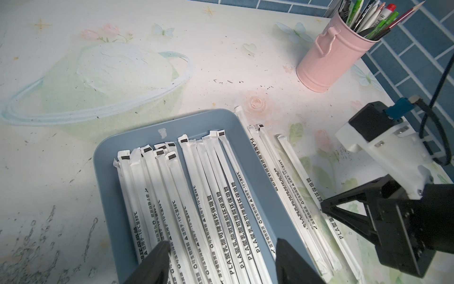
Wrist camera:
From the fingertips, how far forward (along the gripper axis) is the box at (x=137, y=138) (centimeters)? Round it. 13
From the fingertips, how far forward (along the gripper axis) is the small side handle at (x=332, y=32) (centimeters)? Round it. 28
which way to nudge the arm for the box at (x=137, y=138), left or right left
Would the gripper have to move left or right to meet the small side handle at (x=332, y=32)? right
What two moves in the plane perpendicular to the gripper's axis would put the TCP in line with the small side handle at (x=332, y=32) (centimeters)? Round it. right: 20, then up: 14
